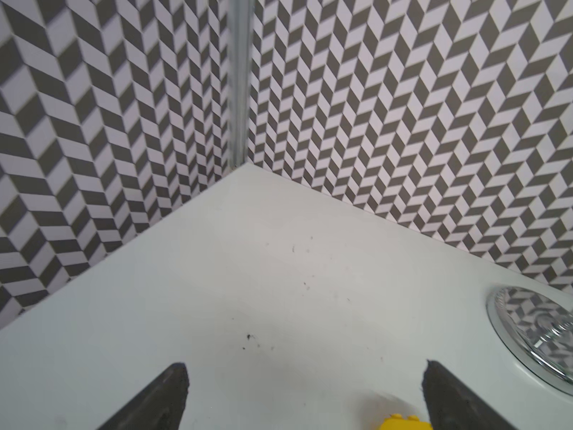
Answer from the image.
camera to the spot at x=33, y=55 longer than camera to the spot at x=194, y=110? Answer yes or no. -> No.
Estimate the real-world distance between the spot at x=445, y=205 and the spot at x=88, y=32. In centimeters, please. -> That's roughly 57.7cm.
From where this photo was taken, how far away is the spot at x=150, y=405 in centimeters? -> That's 6.9cm.
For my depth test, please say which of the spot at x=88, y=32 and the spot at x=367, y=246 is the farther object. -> Looks like the spot at x=367, y=246.
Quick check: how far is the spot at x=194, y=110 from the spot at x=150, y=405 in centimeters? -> Straight line: 44.4cm.
